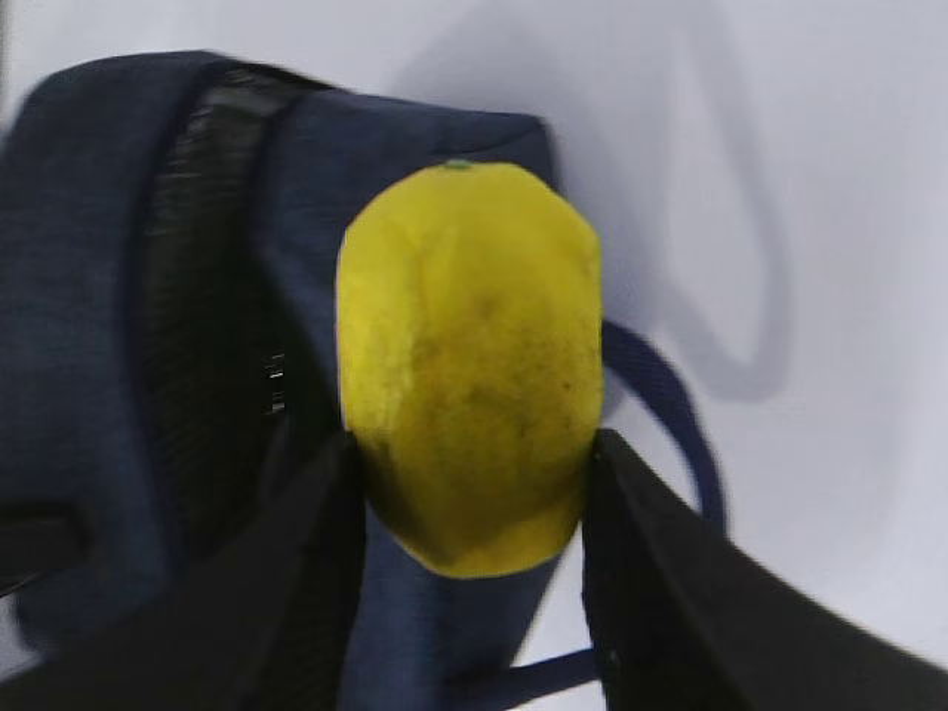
The bumpy yellow lemon sits 10.5 centimeters from the camera.
In real life, the bumpy yellow lemon is about 6.6 centimeters long.
Width-wise, the bumpy yellow lemon comes in at 4.1 centimeters.
